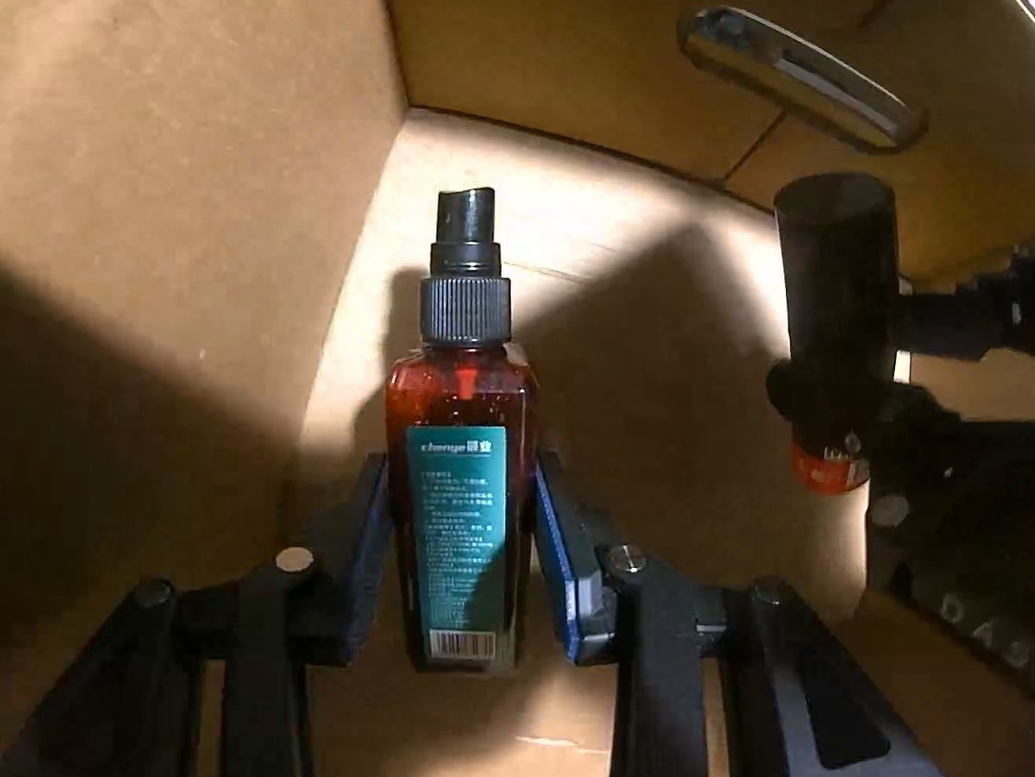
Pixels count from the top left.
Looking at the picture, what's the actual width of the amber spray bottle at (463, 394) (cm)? 3.2 cm
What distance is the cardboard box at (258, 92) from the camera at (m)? 0.093 m
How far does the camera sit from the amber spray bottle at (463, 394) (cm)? 10.2 cm
